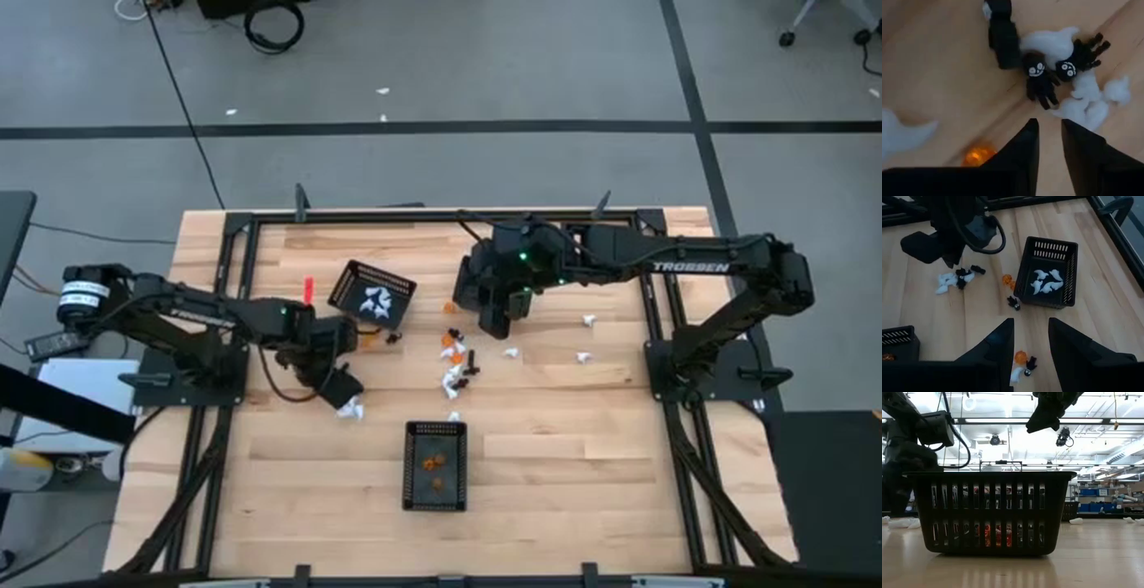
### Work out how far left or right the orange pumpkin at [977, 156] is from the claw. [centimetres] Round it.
5 centimetres to the left.

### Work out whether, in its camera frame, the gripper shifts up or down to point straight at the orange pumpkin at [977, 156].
Down.

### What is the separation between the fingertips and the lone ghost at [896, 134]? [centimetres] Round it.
~8 centimetres.

